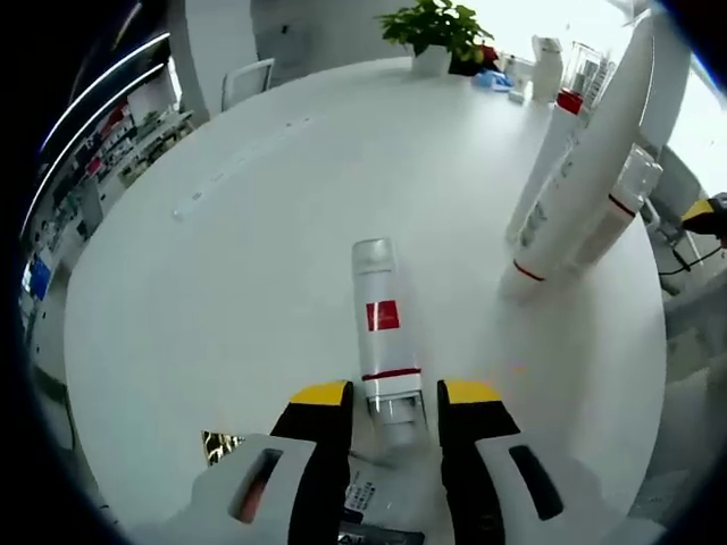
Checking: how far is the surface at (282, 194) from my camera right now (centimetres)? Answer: Looks like 21.7 cm.
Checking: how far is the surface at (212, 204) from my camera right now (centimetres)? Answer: Looks like 22.0 cm.
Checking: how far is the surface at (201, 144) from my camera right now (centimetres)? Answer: Looks like 36.5 cm.
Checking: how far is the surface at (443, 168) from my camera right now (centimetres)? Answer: Looks like 23.4 cm.
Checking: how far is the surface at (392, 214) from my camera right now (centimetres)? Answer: Looks like 19.4 cm.
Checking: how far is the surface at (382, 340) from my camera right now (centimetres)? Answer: Looks like 11.1 cm.
